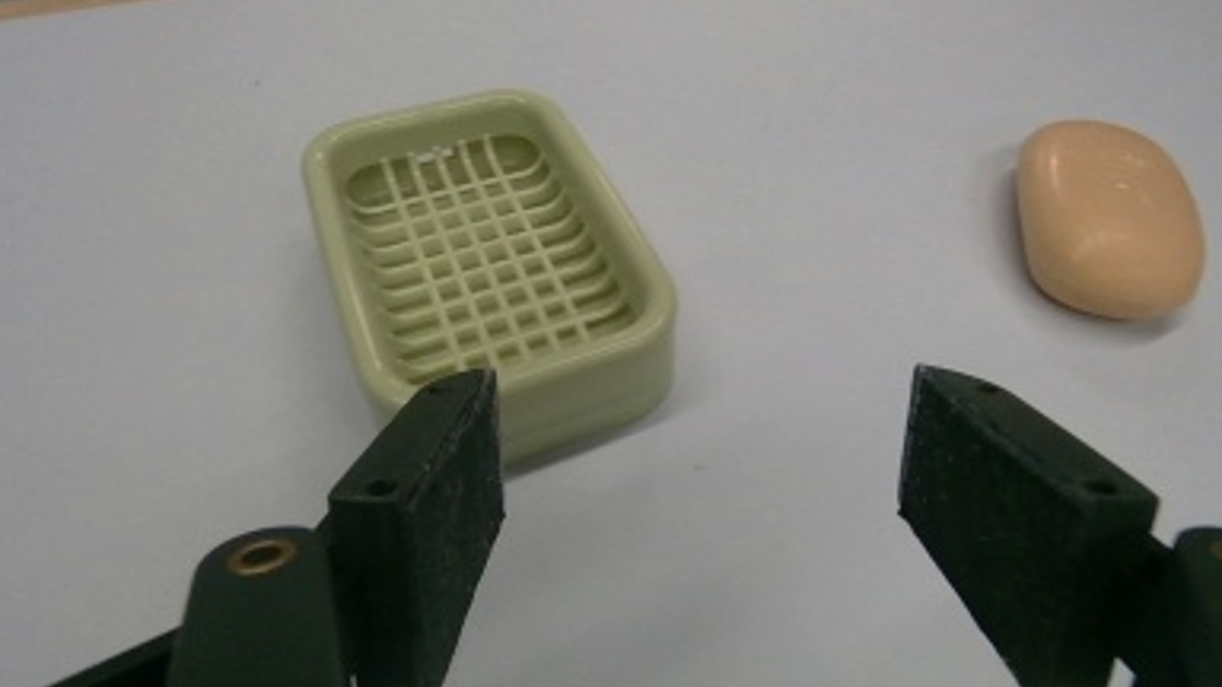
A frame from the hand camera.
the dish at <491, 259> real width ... 8.3 centimetres
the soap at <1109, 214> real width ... 5.7 centimetres
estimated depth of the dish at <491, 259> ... 21.5 centimetres
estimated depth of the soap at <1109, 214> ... 22.5 centimetres
